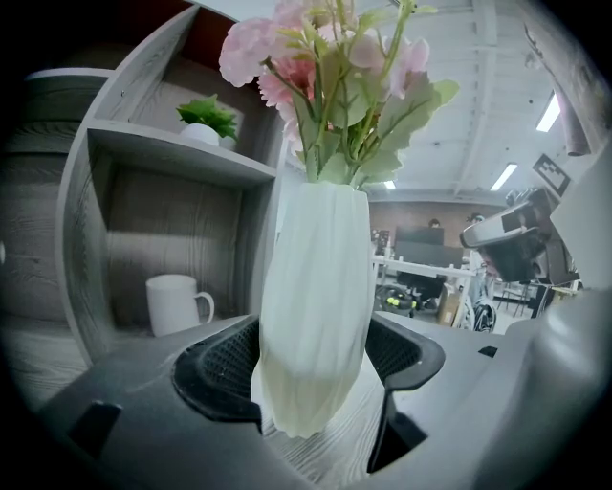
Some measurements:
Looking at the white vase at (315, 278) and point (385, 190), the one further back is point (385, 190).
The camera sees point (219, 190) at a depth of 246mm.
The depth of point (210, 335) is 61mm.
The image puts point (186, 195) at a depth of 207mm.
Point (192, 276) lies at roughly 230mm from the camera.
Relative to the camera, point (213, 208) sits at a depth of 246mm.
Measured in 3D, the distance from the white vase at (315, 278) to point (210, 335) is 65mm.
The z-distance from the camera to point (425, 181) is 3034mm.
